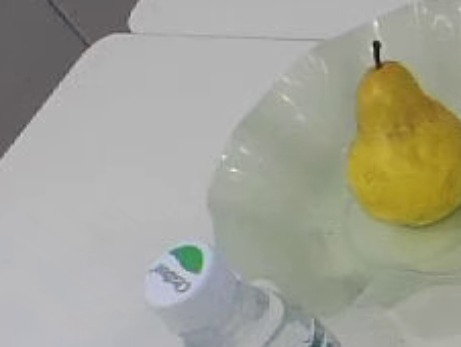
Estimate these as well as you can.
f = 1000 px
[request] Which of the plate @ (290, 229) or the pear would be the wrong answer to 'which is bigger in real life?'
[reply] the pear
[request] The pear is bigger than the plate @ (290, 229) in real life: false or true?
[reply] false
